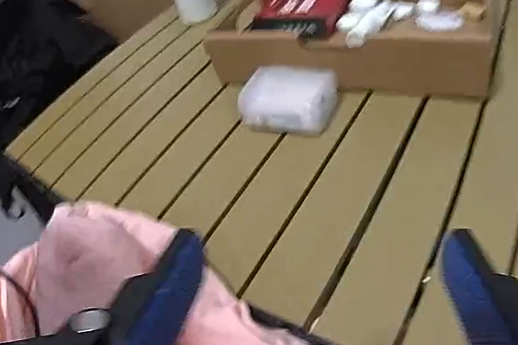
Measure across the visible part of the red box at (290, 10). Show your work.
True span ≈ 12.1 cm
Endpoints: (256, 12), (346, 9)
Apparent span = sqrt((346 - 256)^2 + (12 - 9)^2) = 90 px
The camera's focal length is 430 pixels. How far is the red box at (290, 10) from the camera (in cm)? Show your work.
Distance from the camera = focal length * true span / apparent span = 430 * 12.1 / 90 = 57.8 cm
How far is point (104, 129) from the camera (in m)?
0.49
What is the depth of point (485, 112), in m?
0.40
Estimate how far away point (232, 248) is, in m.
0.33
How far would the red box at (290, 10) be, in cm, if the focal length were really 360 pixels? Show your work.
Distance from the camera = focal length * true span / apparent span = 360 * 12.1 / 90 = 48.4 cm
